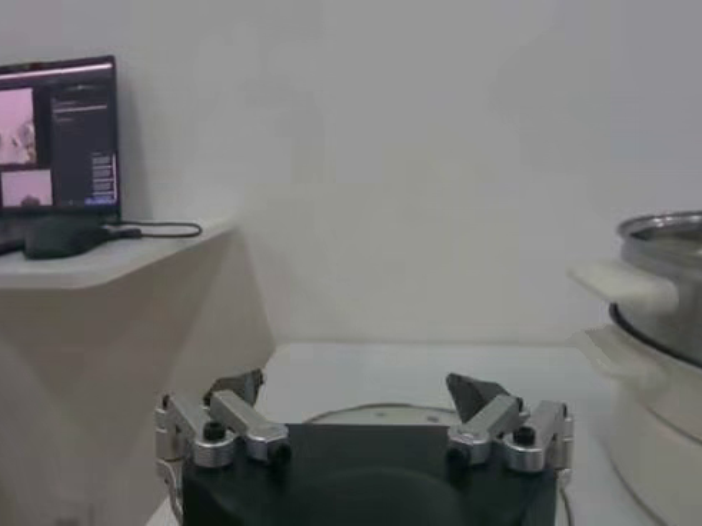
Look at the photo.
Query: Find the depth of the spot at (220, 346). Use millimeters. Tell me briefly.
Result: It's 803 millimeters away.
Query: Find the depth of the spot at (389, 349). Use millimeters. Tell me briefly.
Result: It's 702 millimeters away.
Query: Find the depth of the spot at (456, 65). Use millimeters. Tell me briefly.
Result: It's 642 millimeters away.
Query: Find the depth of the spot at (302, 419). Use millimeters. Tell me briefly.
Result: It's 543 millimeters away.
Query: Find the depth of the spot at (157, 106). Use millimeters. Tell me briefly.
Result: It's 725 millimeters away.
